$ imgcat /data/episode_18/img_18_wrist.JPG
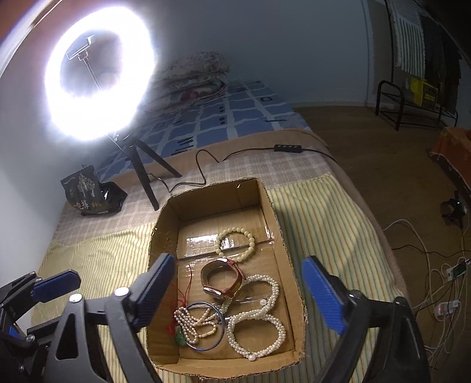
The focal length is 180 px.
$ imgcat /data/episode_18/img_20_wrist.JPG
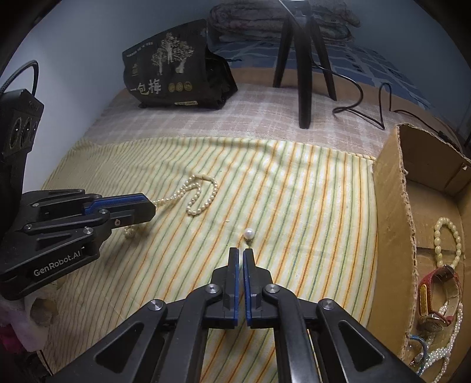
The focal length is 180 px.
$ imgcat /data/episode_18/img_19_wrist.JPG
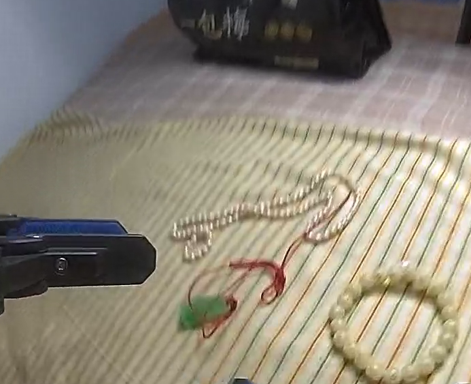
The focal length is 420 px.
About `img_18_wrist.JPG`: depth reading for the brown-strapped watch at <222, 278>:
24.5 cm.
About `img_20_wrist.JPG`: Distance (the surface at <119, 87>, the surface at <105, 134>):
26.7 cm.
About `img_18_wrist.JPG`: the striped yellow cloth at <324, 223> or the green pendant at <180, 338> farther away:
The striped yellow cloth.
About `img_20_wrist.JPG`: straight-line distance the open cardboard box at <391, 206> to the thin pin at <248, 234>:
10.9 cm.
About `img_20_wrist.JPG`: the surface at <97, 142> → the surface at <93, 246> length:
32.8 cm.
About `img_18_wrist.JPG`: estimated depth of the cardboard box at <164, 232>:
27.6 cm.
